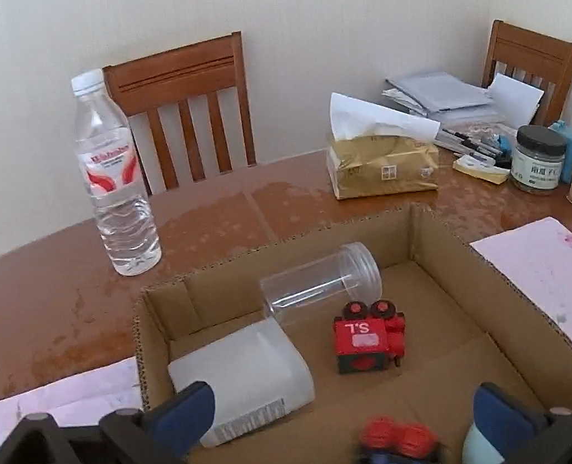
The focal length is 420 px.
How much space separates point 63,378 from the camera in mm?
330

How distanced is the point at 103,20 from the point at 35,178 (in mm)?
489

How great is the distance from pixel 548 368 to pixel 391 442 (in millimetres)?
122

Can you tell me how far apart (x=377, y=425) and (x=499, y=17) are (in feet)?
5.051

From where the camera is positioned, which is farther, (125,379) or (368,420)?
(125,379)

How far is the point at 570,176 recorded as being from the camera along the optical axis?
0.475m

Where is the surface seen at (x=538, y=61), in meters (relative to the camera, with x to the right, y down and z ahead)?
(0.785, -0.590, 1.085)

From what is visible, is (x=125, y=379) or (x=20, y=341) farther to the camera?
(x=20, y=341)

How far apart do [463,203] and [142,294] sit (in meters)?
0.382

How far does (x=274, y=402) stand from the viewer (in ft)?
0.793

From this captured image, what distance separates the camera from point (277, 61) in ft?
3.846

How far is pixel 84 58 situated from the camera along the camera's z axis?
969 millimetres

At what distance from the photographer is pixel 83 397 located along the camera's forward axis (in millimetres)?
303

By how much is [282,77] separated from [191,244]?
882 millimetres

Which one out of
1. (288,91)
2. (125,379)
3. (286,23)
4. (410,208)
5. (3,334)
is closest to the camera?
(125,379)

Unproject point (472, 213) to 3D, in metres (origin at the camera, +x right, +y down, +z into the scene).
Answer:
(0.220, -0.027, 0.458)

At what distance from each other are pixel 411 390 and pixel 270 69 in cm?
110.6

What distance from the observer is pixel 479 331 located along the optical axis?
29.4 centimetres

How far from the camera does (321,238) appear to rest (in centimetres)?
33.5

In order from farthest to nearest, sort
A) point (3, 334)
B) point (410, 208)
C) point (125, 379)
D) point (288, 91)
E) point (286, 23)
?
point (288, 91) > point (286, 23) > point (3, 334) > point (410, 208) > point (125, 379)

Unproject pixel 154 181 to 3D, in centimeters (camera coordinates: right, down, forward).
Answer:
(-38.7, -15.5, 117.0)

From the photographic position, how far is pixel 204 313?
33.2 cm

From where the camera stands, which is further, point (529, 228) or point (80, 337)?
point (529, 228)
